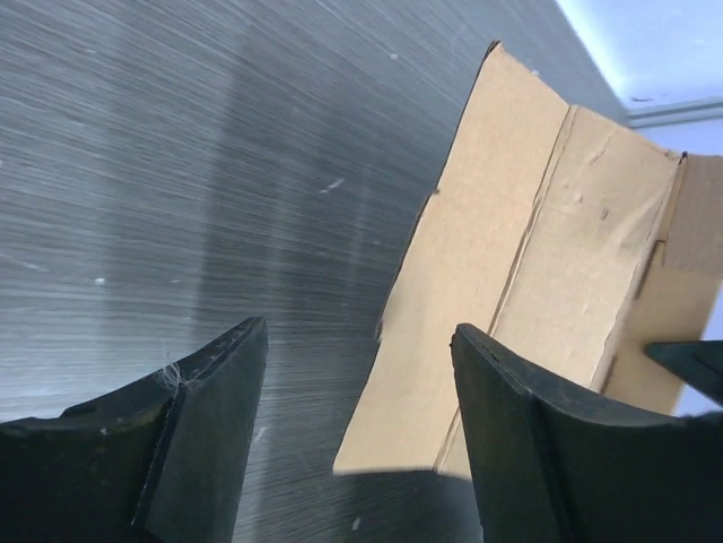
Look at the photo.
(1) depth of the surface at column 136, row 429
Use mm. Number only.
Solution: 65
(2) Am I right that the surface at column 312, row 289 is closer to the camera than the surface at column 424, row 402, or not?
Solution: No
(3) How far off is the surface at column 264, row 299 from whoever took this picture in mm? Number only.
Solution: 281
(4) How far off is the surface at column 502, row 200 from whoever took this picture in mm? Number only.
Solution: 183
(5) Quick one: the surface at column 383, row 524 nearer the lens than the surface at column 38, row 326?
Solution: No
